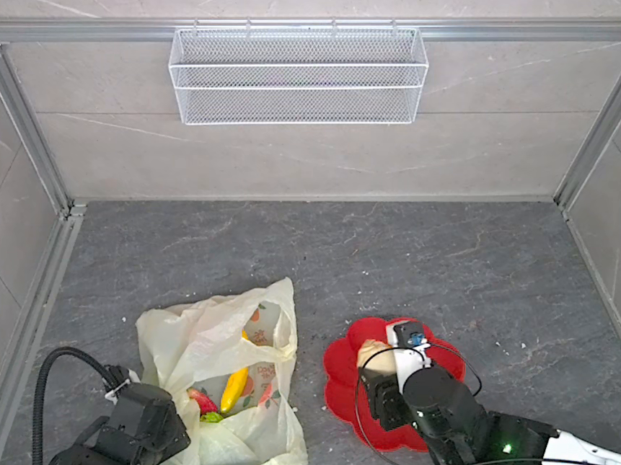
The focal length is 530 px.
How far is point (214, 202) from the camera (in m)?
1.232
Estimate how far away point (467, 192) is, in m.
1.249
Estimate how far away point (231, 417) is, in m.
0.830
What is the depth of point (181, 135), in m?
1.135
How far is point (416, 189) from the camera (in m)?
1.244
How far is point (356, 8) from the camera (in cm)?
91.7
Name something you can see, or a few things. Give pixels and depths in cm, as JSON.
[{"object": "red fake fruit", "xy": [206, 405], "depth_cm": 89.1}, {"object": "white wire mesh basket", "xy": [215, 83], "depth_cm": 95.2}]
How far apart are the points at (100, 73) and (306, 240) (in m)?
0.535
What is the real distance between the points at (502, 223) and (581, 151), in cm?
22.5
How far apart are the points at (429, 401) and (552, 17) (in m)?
0.738
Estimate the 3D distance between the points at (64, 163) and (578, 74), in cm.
108.4
